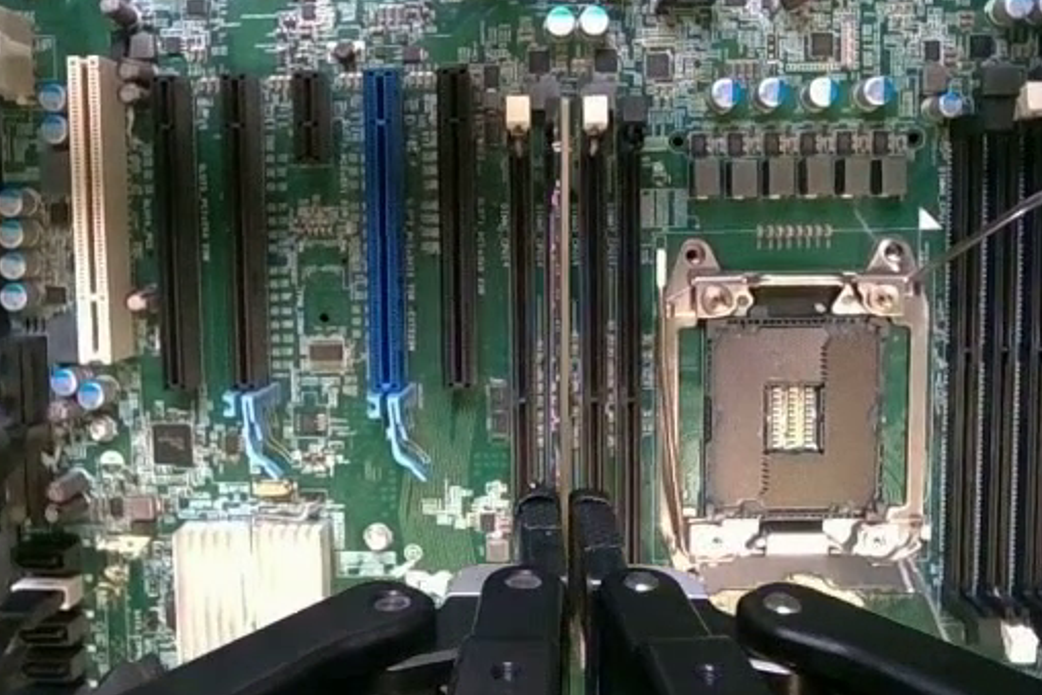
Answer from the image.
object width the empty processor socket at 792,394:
0.048 meters.
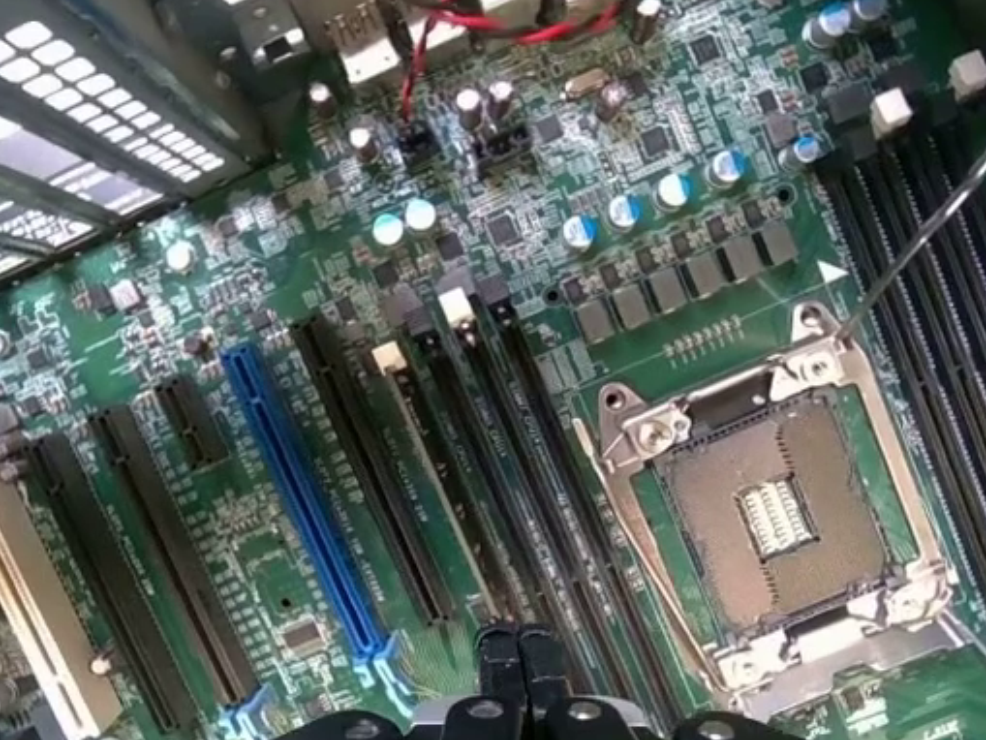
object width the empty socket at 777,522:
0.047 meters.
